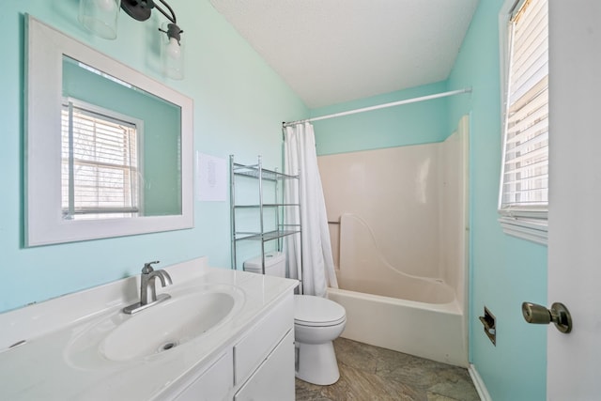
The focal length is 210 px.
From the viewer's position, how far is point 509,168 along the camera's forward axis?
3.21ft

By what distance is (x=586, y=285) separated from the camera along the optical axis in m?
0.35

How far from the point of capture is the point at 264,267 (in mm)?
1438

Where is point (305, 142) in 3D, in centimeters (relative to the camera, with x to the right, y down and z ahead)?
(5, -53, 194)

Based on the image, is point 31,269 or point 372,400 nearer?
point 31,269

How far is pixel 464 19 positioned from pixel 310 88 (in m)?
1.26

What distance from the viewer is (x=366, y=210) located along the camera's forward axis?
7.80 feet

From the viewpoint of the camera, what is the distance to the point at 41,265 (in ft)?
2.10

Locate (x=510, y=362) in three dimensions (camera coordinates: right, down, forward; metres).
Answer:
(0.94, 0.72, 0.95)

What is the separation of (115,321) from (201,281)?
368 mm

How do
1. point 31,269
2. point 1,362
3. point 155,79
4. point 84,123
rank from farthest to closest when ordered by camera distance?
point 155,79
point 84,123
point 31,269
point 1,362

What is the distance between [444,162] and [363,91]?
3.54ft

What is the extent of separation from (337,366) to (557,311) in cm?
142

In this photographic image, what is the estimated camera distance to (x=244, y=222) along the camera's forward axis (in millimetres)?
1511

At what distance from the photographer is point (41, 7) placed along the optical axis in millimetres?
644

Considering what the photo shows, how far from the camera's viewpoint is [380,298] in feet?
5.59

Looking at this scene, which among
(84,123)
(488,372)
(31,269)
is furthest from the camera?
(488,372)

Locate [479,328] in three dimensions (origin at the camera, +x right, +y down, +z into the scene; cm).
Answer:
(111, 80, 132)

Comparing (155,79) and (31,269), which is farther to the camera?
(155,79)

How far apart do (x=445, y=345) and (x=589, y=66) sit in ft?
5.79

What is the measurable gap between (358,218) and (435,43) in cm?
164

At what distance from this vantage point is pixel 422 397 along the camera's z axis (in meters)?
1.25
